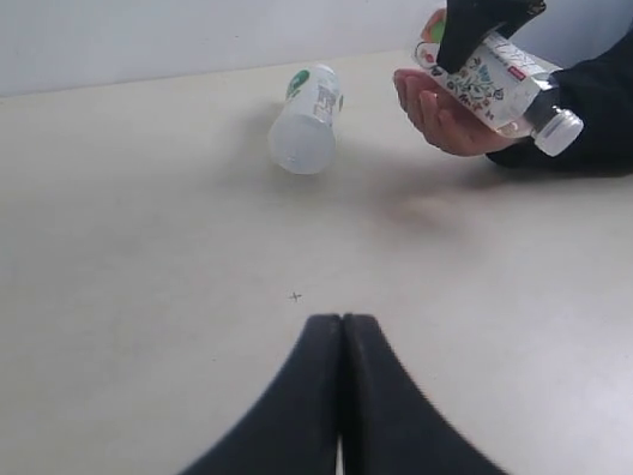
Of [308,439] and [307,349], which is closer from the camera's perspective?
[308,439]

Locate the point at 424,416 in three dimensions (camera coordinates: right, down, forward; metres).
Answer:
(0.015, 0.024, 0.082)

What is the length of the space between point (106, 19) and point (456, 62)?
39.3 centimetres

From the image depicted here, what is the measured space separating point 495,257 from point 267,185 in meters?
0.212

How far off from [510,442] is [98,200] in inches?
14.14

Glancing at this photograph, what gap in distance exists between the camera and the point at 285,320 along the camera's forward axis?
411mm

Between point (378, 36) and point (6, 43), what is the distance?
18.94 inches

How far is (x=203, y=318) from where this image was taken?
405mm

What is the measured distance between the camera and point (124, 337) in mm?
385

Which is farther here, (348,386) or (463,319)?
(463,319)

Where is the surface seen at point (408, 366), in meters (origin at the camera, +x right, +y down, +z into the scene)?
(0.060, 0.084, 0.389)

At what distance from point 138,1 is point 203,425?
18.67 inches

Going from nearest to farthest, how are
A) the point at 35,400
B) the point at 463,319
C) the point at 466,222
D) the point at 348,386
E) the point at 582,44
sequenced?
the point at 348,386
the point at 35,400
the point at 463,319
the point at 466,222
the point at 582,44

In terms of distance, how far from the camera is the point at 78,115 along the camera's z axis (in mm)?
608

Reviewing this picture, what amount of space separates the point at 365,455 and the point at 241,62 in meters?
0.721

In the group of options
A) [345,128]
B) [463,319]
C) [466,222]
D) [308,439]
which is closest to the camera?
[308,439]

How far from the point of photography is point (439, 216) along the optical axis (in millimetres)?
534

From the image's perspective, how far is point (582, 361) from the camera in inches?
16.13

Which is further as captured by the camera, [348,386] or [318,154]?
[318,154]

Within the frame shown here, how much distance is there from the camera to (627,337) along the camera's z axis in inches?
17.06

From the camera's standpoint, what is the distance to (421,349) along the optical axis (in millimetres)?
403

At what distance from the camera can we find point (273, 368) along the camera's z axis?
0.378 meters

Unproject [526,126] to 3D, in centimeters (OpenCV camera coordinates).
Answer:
(15.1, -8.0, 41.6)
